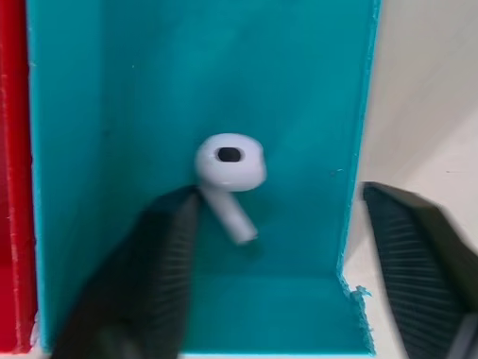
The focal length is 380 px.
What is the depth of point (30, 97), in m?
0.070
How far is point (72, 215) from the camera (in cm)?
8.7
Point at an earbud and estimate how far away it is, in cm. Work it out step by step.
Location: (229, 161)
Opposite edges: (226, 134), (240, 243)
Apparent span = sqrt((240 - 226)**2 + (243 - 134)**2) = 110 px
Actual span ~ 3.1 cm
Distance from the camera = focal length * actual span / apparent span = 380 * 3.1 / 110 = 10.7 cm
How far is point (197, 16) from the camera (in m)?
0.104
